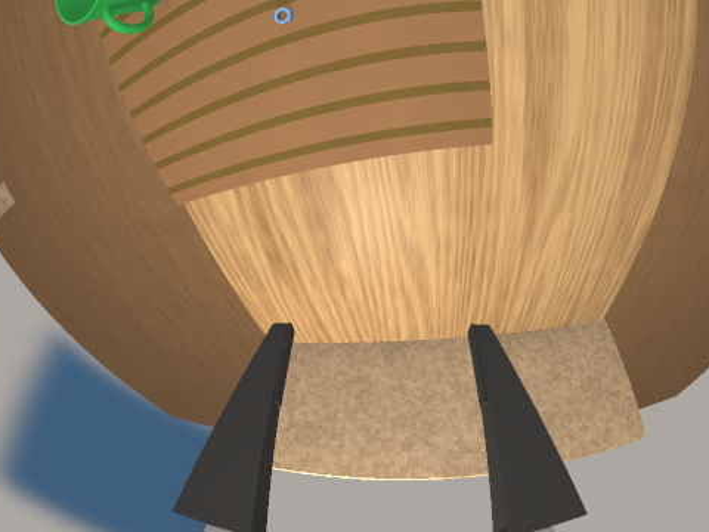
**For this image, is the camera closer to the spot at (344, 441) or not, when compared with the nut near (278, 15)? (yes/no)**
no

**Measure how far the nut near (278, 15) and the spot at (306, 225) are from each other.**
10.3 in

**From this vantage point, how far off is the spot at (245, 93)?**
11.3 in

